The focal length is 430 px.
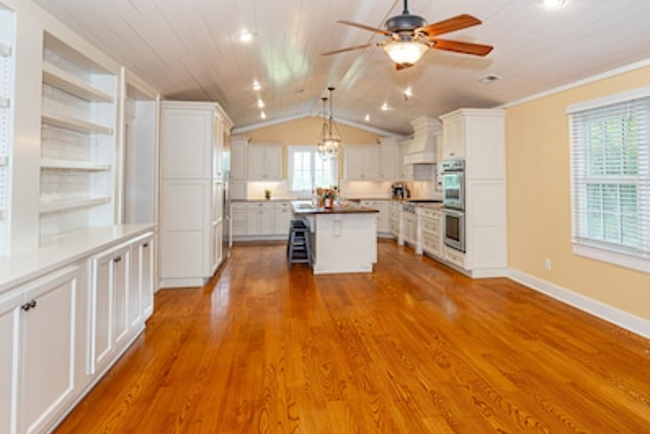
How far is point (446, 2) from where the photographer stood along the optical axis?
2983 millimetres

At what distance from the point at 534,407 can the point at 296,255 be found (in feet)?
15.9

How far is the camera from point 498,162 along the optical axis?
549 cm

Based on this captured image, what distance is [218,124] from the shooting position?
572cm

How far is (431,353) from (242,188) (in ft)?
23.0

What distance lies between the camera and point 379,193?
991 centimetres

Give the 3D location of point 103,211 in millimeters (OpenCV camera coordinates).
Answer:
(-1831, -69, 3885)

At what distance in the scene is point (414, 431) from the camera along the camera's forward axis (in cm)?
230

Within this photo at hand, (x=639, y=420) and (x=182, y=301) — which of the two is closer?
(x=639, y=420)

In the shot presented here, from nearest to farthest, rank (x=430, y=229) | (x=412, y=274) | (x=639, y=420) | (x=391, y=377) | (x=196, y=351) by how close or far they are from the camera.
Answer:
(x=639, y=420)
(x=391, y=377)
(x=196, y=351)
(x=412, y=274)
(x=430, y=229)

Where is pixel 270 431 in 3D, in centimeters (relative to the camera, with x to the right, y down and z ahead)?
(-26, 109, 237)

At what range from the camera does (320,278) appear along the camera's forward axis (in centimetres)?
587

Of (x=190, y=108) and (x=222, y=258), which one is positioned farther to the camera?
(x=222, y=258)

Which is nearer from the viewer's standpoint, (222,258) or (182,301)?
(182,301)

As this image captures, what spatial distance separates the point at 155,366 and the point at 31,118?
178 cm

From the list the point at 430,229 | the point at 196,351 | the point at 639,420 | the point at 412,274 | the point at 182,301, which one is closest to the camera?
the point at 639,420

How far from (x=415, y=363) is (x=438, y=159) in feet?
15.6

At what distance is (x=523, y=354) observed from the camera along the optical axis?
10.4 ft

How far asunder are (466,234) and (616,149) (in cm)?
220

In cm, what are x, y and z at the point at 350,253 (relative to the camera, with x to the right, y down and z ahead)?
(39, 49, 615)

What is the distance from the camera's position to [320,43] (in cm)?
437

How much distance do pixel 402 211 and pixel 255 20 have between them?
5.57m

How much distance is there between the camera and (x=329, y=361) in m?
3.21
